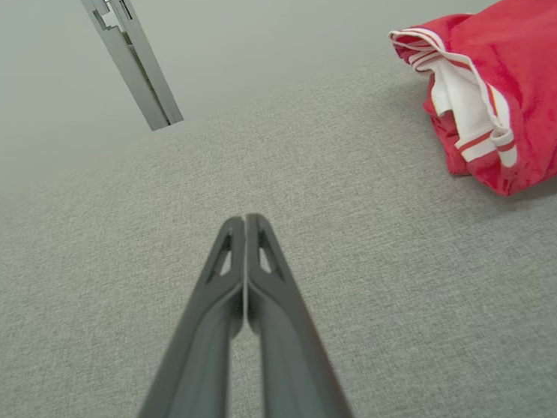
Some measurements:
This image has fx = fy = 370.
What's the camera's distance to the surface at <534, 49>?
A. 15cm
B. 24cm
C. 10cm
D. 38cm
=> B
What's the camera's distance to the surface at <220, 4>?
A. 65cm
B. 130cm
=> A
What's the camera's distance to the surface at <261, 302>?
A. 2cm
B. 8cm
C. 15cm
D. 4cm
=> B
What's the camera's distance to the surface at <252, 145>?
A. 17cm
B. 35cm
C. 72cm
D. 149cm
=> B
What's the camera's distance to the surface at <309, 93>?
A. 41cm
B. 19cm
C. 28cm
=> A
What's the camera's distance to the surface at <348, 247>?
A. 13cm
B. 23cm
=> B
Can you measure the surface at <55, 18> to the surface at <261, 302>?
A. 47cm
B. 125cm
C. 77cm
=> C
